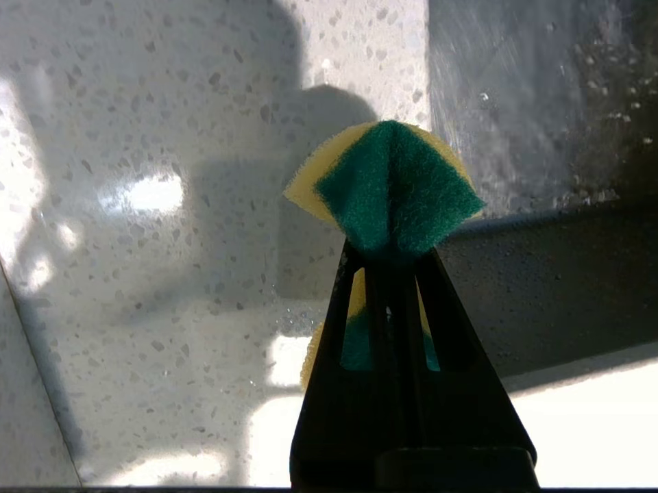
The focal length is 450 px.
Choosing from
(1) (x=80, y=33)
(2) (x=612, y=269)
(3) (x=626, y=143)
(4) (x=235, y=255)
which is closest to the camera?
(1) (x=80, y=33)

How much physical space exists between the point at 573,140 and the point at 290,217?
1.204ft

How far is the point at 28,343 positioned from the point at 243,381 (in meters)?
0.08

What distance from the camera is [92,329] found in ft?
0.54

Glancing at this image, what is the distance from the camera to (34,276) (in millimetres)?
155

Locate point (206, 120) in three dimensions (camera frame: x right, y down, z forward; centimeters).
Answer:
(-4.1, -4.2, 15.1)

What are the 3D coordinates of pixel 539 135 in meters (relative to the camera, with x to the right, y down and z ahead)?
(0.197, -0.104, 0.411)

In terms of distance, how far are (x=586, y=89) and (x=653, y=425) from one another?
0.31 metres

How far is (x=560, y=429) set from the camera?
22.7 centimetres

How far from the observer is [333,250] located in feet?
0.57

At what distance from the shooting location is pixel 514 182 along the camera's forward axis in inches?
16.40

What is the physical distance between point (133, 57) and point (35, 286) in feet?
0.28

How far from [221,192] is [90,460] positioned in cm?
12.1

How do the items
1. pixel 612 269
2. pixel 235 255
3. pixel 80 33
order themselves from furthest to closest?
1. pixel 612 269
2. pixel 235 255
3. pixel 80 33

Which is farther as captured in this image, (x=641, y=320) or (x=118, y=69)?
(x=641, y=320)

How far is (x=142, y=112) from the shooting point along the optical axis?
0.15 meters

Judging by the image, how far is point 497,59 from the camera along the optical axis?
1.258ft

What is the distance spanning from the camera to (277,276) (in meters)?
0.17

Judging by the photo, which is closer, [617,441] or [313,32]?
[313,32]

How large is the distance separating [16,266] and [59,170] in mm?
37

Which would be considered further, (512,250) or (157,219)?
(512,250)

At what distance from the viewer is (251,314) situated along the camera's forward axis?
17.4 cm

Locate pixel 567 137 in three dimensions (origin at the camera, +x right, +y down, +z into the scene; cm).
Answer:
(22.8, -10.4, 41.8)
